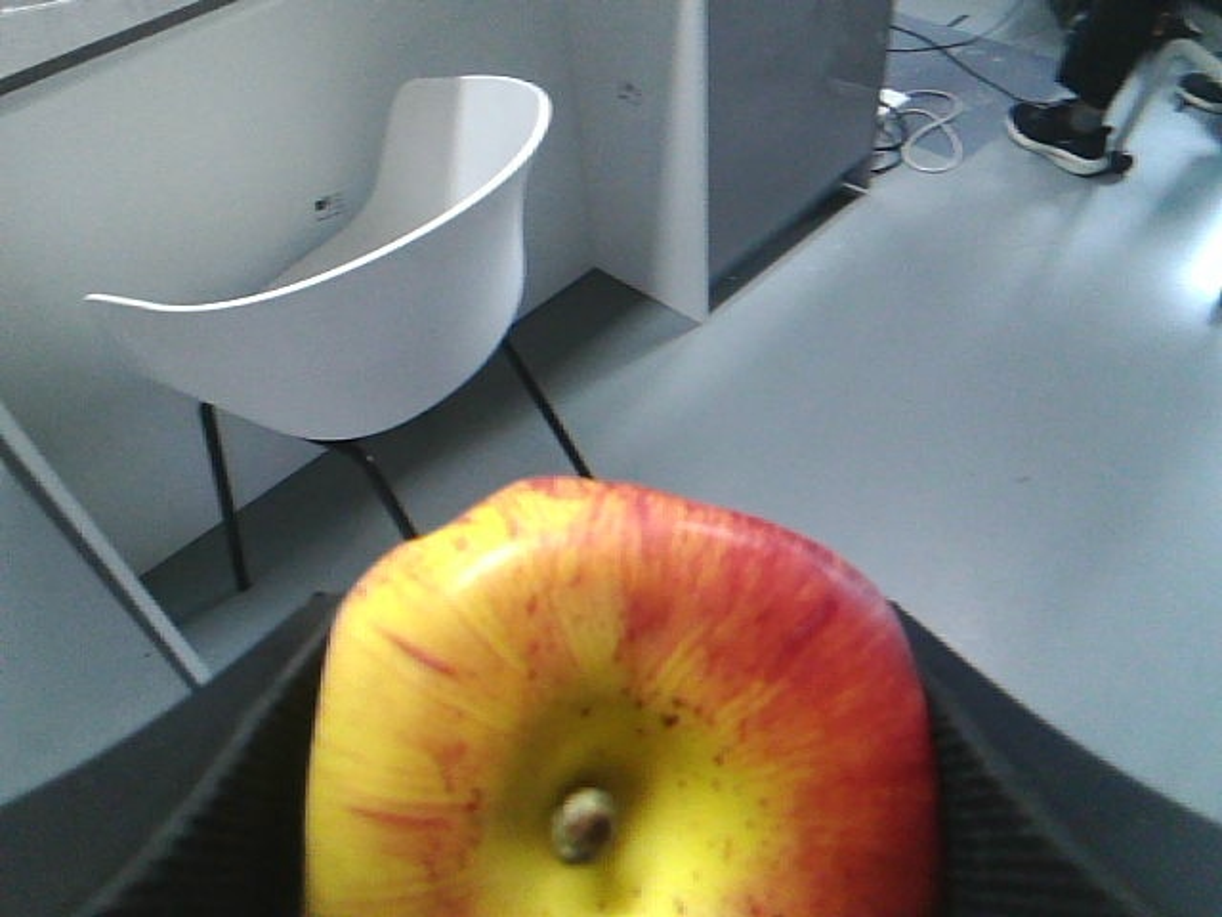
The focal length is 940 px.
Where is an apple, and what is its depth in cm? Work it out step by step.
Location: (608, 698)
Edges: (319, 697), (923, 697)
Size in pixels = 923 - 319 = 604 px
True size ≈ 5.8 cm
Depth = focal length * true size / size in pixels = 940 * 5.8 / 604 = 9.0 cm
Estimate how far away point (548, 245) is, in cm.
198.3
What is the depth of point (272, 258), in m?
1.46
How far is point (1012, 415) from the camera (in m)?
1.71
